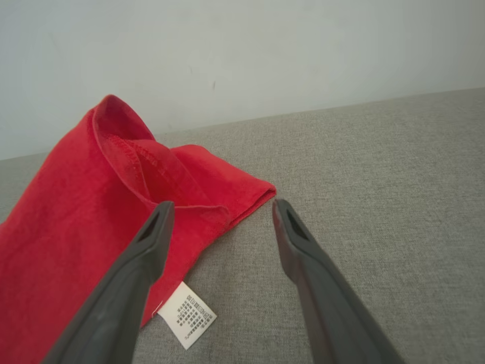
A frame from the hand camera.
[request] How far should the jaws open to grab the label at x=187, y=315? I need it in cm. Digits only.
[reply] 3.0
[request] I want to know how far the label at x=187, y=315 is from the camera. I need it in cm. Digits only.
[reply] 14.8
